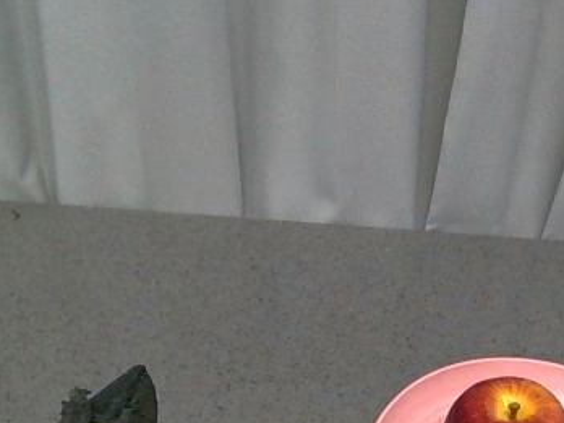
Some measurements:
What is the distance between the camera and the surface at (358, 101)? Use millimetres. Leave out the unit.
660
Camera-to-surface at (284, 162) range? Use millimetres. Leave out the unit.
716
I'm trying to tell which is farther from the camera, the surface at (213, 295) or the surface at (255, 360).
surface at (213, 295)
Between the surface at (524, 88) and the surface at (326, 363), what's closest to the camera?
surface at (326, 363)
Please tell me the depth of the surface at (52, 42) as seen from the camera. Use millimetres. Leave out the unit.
688
